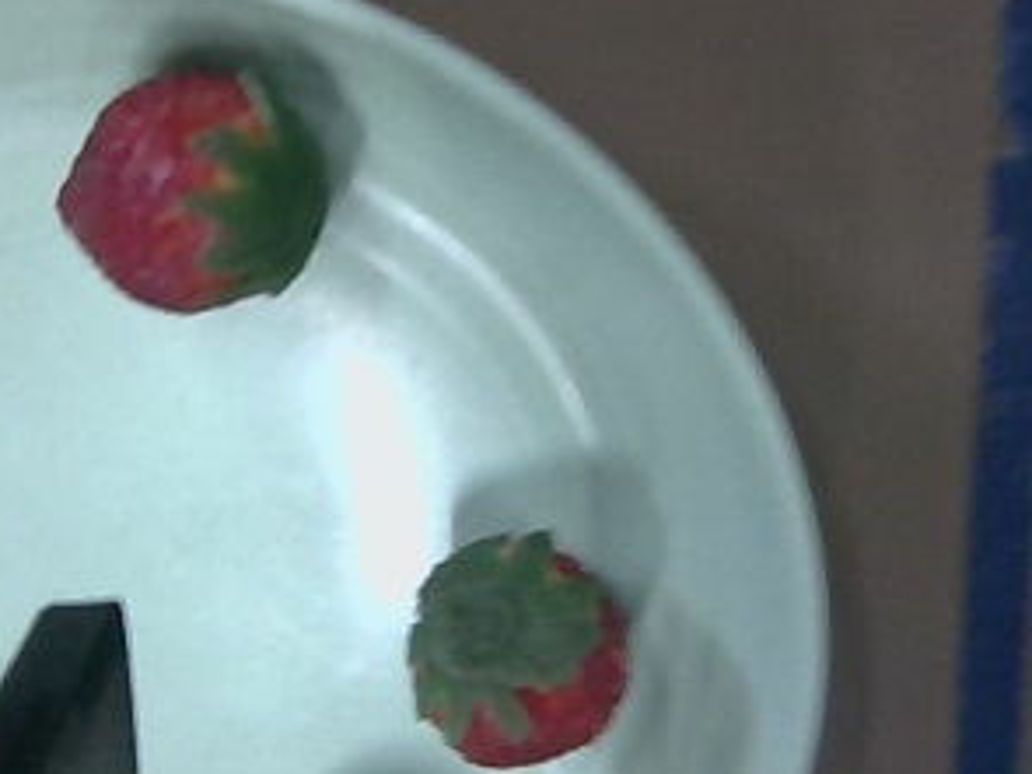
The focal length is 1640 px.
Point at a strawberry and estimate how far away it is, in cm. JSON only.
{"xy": [522, 632], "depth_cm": 22.3}
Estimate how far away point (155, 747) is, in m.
0.264
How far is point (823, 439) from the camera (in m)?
0.233
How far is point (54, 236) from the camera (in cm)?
23.3
